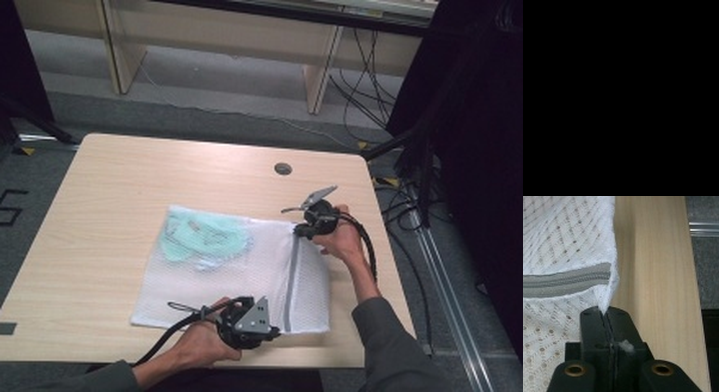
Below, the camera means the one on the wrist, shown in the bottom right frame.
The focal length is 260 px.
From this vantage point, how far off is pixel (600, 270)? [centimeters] About 14.3 centimeters from the camera.
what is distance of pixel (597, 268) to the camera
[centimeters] Somewhere near 14.4 centimeters.
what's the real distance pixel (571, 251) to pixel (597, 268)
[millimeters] About 20 millimeters, straight-line.
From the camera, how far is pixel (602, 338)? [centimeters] About 8.1 centimeters.
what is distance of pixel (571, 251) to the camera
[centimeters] Close to 15.1 centimeters.
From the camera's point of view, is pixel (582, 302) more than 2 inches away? Yes
